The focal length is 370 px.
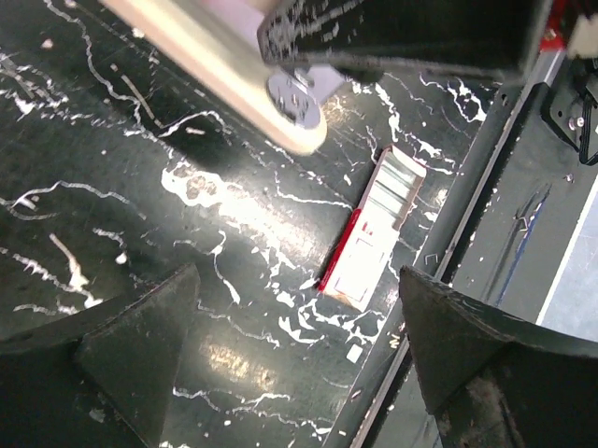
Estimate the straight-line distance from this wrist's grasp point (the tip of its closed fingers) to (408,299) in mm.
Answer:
45

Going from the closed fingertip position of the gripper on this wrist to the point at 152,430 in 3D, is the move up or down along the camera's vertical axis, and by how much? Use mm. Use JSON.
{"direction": "down", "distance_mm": 42}

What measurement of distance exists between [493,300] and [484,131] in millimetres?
157

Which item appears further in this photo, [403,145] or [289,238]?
[403,145]

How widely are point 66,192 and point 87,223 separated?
20mm

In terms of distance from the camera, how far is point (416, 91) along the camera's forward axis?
29.6 cm

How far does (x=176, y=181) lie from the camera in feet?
0.75

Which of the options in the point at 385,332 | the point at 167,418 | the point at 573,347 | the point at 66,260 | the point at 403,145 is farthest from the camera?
the point at 385,332

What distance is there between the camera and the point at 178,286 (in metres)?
0.13

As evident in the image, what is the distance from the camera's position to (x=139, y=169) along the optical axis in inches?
8.71

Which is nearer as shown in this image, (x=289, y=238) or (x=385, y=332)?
(x=289, y=238)

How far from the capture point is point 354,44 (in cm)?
11.0

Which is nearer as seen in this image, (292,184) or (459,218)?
(292,184)

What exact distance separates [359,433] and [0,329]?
0.27 meters

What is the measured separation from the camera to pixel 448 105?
31.0cm

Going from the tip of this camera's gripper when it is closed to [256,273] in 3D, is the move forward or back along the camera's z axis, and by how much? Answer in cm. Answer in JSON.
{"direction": "forward", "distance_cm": 10.3}

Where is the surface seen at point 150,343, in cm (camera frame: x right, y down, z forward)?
(-4.4, 3.4, 10.6)

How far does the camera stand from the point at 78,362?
72 millimetres

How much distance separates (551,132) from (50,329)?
42.8 cm

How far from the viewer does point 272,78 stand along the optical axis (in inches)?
5.79

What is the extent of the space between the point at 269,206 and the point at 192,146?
0.210ft

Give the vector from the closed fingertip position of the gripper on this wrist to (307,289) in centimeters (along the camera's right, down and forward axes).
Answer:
(0.7, 2.7, 11.9)

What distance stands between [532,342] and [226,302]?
0.20 m

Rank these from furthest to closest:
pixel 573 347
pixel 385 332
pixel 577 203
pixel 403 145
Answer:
pixel 577 203, pixel 385 332, pixel 403 145, pixel 573 347

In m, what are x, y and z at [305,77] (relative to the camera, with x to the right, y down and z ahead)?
(0.002, -0.062, 0.150)

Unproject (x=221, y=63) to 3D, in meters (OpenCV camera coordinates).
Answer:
(-0.030, -0.062, 0.137)

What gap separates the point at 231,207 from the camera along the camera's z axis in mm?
244
